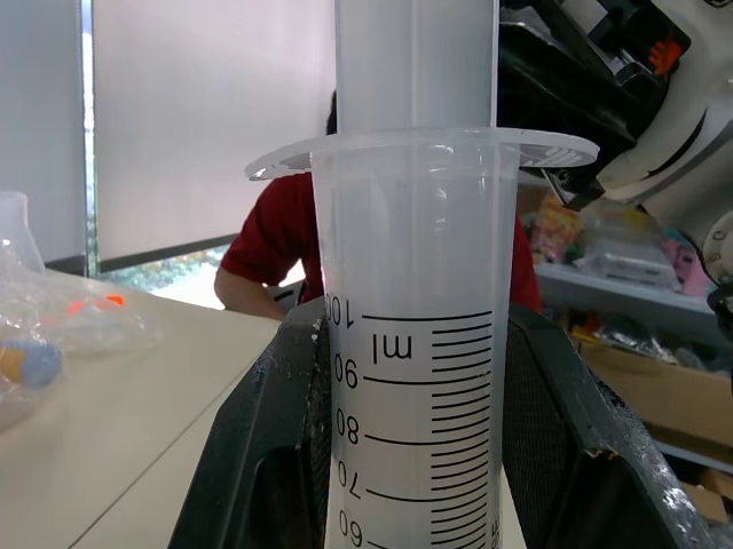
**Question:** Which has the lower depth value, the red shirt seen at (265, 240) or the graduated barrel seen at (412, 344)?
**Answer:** The graduated barrel.

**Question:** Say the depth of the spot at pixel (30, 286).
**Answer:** 38.7 centimeters.

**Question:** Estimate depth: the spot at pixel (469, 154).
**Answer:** 7.0 centimeters.

